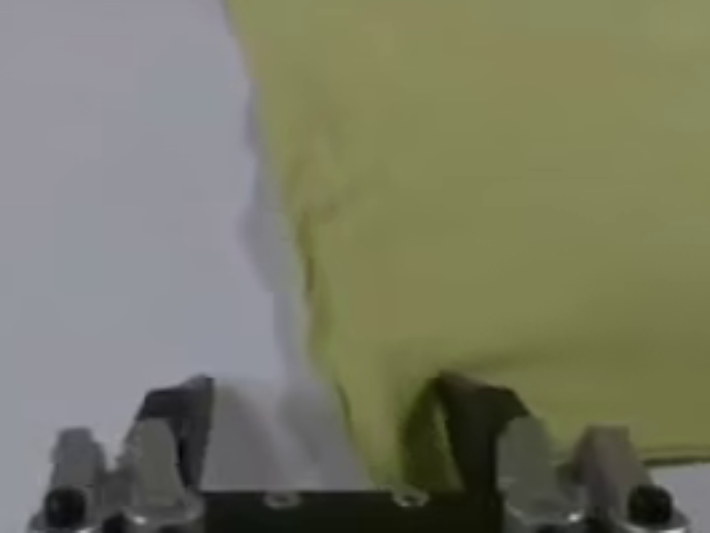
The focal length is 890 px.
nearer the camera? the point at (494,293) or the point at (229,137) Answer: the point at (494,293)
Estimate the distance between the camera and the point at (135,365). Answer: 25.7 centimetres
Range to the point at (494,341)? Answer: 25.5 centimetres
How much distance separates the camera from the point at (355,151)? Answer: 32.5 centimetres
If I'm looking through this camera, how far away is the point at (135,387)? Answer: 25.1 centimetres
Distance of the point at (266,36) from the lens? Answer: 39.1 centimetres
